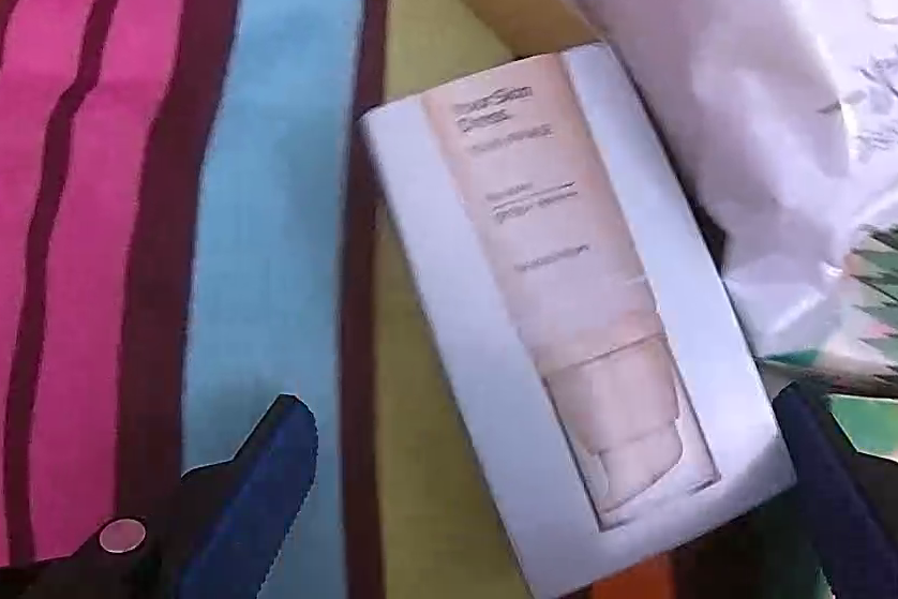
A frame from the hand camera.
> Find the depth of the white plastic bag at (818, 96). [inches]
3.6
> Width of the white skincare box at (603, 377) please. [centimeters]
4.5
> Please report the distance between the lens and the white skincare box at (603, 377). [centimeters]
9.7
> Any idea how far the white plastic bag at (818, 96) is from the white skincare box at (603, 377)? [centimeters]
5.3
